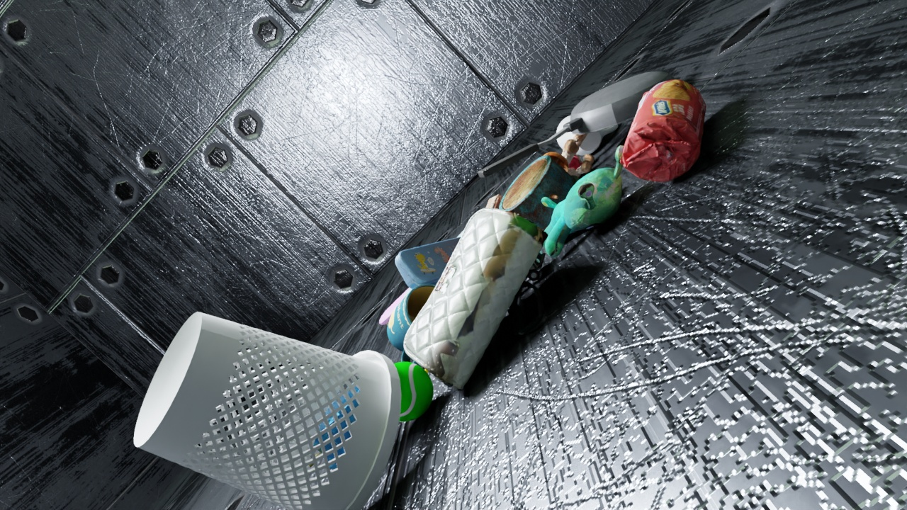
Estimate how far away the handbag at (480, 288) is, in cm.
72.0
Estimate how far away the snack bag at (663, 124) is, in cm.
70.8
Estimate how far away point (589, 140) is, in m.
1.140
